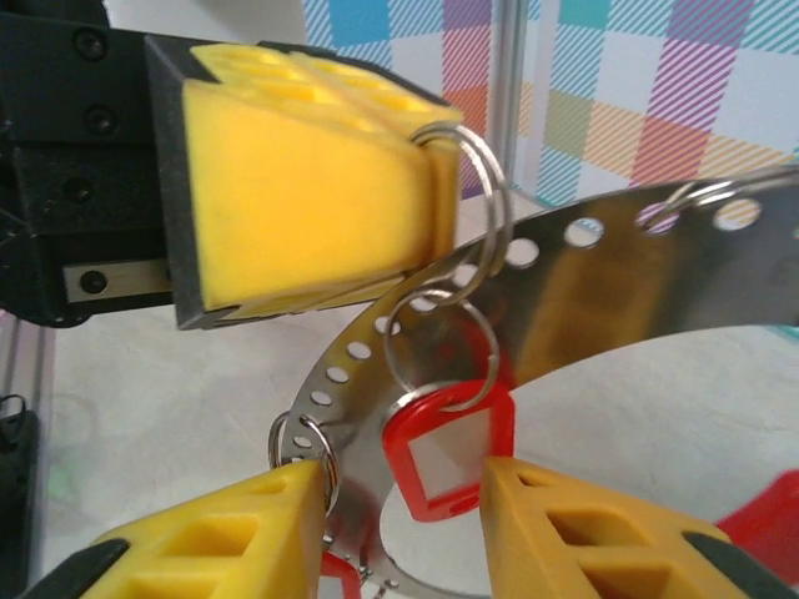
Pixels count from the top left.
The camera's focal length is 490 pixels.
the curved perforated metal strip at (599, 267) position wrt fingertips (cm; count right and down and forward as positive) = 2.7, -4.7, -0.5
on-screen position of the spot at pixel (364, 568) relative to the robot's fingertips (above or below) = below
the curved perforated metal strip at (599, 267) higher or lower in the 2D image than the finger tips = higher
